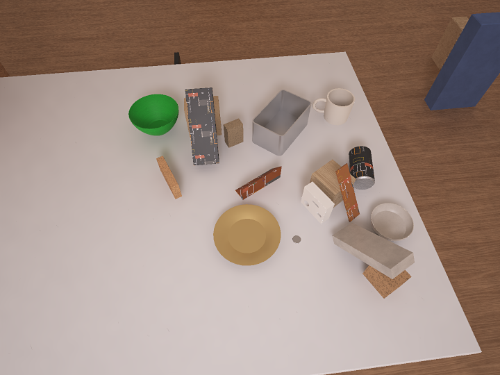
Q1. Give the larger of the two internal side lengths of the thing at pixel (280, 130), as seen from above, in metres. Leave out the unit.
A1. 0.178

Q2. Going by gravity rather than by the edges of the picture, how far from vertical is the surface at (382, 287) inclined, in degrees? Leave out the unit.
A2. 0

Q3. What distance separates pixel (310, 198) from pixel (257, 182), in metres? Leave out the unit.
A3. 0.159

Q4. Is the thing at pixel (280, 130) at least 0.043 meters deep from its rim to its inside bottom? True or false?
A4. True

